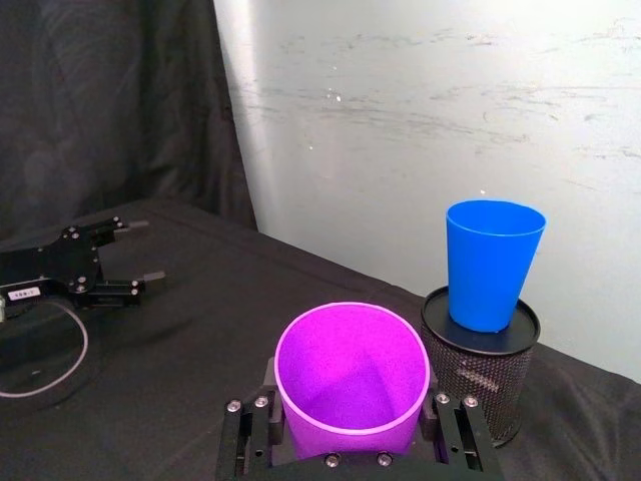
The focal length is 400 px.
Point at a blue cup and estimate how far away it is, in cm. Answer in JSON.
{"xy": [493, 286], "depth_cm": 25.9}
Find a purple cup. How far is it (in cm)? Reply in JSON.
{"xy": [353, 365], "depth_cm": 16.8}
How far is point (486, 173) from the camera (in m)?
0.68
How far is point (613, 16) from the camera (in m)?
0.50
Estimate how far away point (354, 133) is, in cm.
83.1
